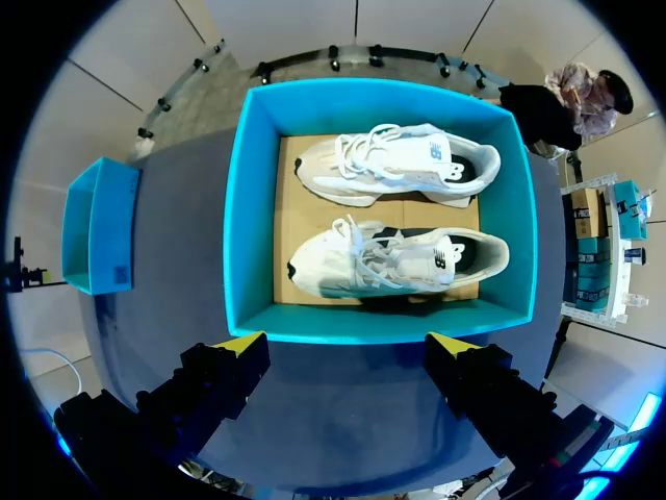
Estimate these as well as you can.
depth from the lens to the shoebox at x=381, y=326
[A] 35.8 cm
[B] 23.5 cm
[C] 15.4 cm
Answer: B
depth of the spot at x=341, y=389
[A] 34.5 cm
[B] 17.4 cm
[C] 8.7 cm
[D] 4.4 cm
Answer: A
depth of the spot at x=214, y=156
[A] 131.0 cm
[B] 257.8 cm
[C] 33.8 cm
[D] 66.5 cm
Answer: C
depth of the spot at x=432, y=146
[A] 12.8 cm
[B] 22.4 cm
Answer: B
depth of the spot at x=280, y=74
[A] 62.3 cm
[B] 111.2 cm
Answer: B
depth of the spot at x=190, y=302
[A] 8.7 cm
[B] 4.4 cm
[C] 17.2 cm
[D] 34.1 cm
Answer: D
